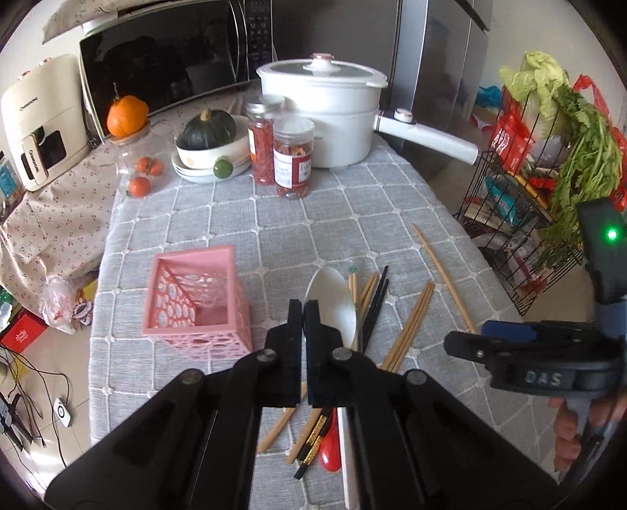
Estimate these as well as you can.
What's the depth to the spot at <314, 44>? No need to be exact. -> 0.53 m
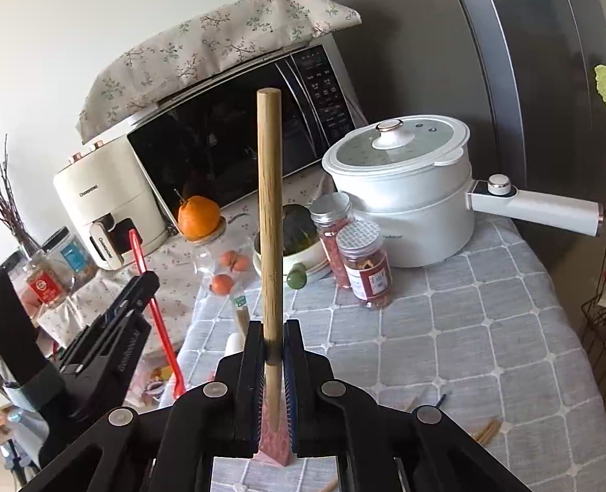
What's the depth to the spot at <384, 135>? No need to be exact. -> 0.42 m
